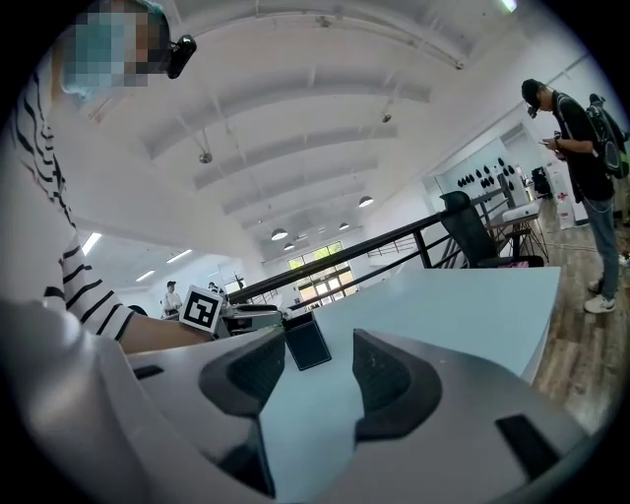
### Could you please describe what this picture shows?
A gripper's two dark jaws face a pale table with a dark rectangular object on it, in a bright white hall where a person in a striped top is close by and others stand farther back.

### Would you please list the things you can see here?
Gripper jaws, table, dark rectangular object, black-and-white square marker, office chair, railing, ceiling lamps, people.

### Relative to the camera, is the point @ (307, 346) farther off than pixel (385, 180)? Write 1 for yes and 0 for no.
0

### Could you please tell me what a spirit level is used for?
A spirit level is used to check whether a surface is perfectly horizontal or vertical.

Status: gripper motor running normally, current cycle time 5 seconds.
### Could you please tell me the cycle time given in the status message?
The cycle time is 5 seconds.

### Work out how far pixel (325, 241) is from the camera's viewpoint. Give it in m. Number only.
6.98

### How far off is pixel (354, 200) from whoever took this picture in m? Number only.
6.49

